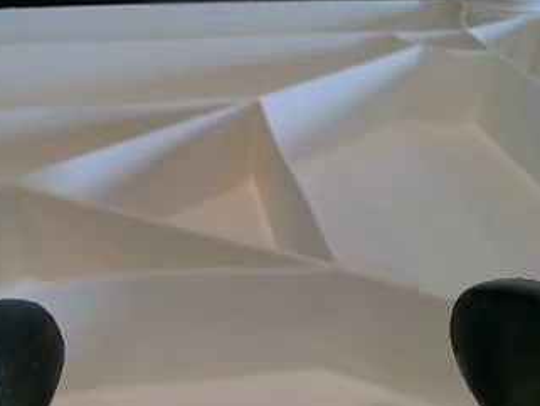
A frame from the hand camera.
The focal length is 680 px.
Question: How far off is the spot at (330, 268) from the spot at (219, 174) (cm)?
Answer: 9.0 centimeters

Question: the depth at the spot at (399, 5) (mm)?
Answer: 334 millimeters

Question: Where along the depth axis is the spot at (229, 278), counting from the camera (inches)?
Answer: 6.1 inches

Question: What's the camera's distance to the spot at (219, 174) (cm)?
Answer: 23.8 centimeters

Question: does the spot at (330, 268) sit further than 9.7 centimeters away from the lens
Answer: yes

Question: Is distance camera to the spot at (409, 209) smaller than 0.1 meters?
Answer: no

